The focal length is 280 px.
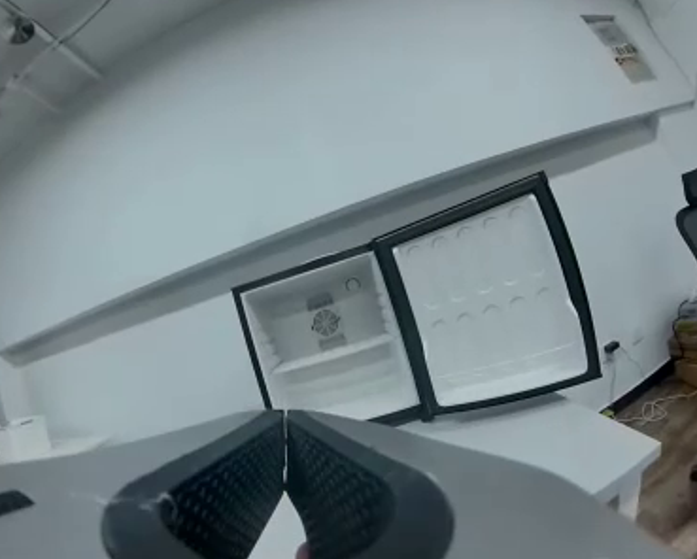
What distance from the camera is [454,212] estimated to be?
0.617 meters

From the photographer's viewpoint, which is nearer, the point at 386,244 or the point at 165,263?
the point at 386,244

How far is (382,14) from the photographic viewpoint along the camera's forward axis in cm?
122.0

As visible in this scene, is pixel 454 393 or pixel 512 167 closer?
pixel 454 393

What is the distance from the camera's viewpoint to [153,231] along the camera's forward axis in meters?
1.155

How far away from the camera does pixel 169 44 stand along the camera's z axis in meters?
1.227

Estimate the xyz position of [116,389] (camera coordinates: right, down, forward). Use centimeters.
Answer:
(-131.1, 66.6, 125.5)

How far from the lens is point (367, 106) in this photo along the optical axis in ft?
3.877

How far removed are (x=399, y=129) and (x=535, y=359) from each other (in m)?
1.024

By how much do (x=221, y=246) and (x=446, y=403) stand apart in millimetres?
1022

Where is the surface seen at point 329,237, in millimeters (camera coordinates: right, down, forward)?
(-80, -187, 1251)

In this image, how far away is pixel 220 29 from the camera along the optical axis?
1228mm

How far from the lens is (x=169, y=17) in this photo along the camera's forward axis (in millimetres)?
1170

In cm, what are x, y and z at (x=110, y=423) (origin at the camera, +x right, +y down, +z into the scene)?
(-137.9, 90.1, 123.9)

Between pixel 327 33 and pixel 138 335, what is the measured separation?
6.302ft

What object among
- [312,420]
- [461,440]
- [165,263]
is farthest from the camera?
[165,263]

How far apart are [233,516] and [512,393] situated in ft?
2.100

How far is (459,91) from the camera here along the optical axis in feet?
3.883

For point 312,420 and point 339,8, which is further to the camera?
point 339,8

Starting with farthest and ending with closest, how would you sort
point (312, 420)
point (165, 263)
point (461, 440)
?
point (165, 263)
point (461, 440)
point (312, 420)

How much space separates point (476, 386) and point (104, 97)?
235.7 centimetres

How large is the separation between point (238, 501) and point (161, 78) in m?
1.964

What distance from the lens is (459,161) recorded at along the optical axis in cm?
116.3
